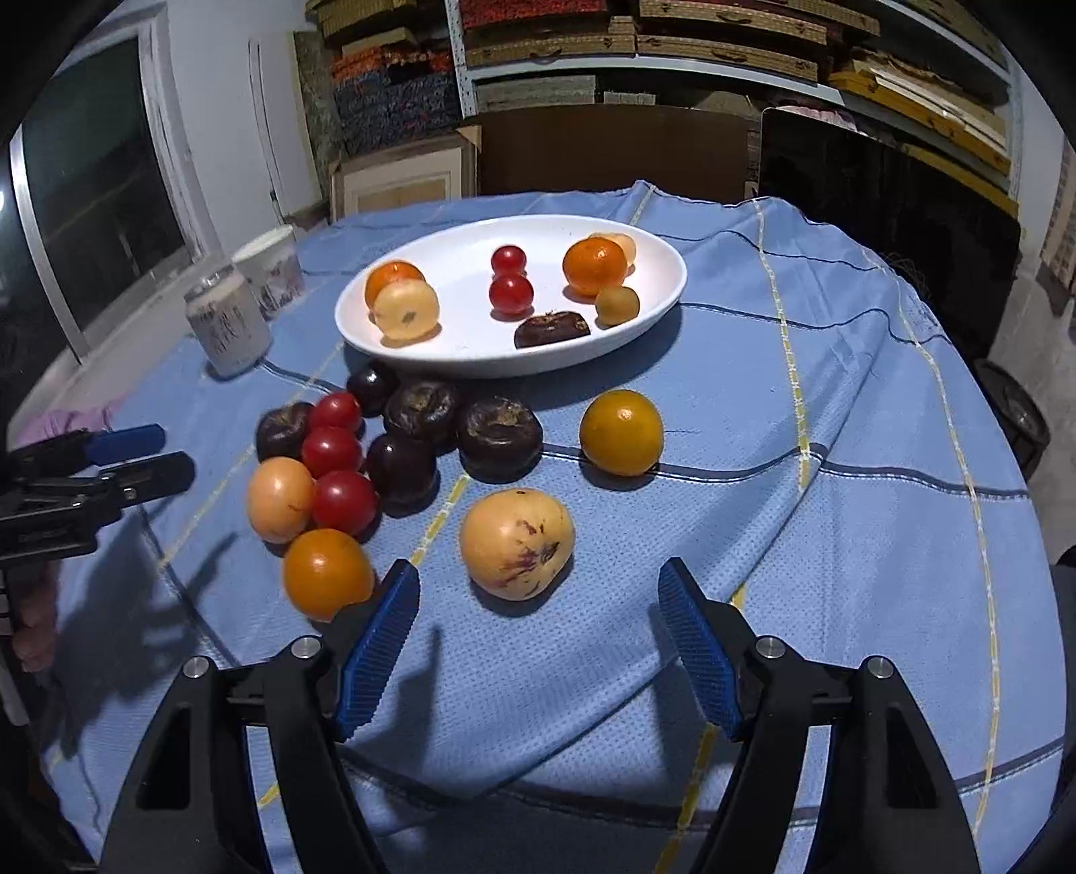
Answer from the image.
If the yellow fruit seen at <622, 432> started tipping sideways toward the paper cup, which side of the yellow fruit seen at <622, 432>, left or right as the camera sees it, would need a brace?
Left.
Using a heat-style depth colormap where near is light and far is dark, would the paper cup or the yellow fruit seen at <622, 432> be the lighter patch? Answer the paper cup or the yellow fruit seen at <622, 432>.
The yellow fruit.
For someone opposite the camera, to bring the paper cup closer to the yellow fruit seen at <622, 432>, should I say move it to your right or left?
Left.
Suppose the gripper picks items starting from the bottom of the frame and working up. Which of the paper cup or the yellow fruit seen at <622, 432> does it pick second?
The paper cup.
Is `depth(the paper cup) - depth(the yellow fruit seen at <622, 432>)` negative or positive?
Positive.
